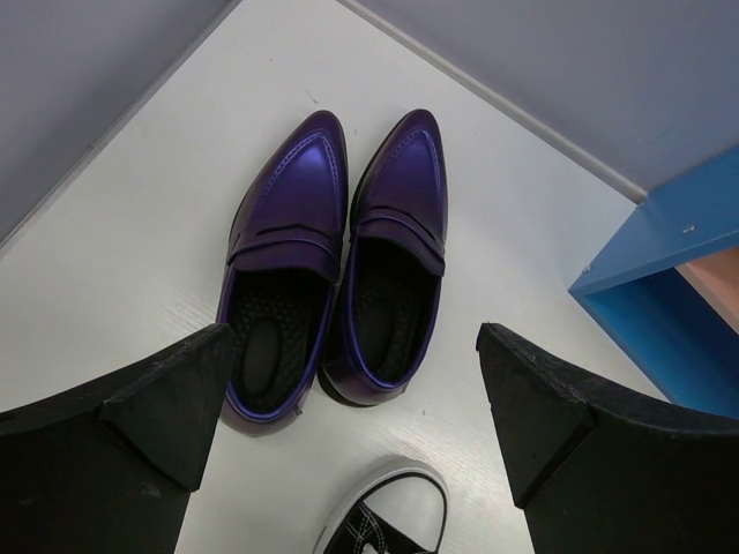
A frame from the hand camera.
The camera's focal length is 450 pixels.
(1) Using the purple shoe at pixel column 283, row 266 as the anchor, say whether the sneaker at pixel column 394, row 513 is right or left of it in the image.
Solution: Right
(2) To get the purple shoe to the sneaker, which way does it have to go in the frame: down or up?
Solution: Down
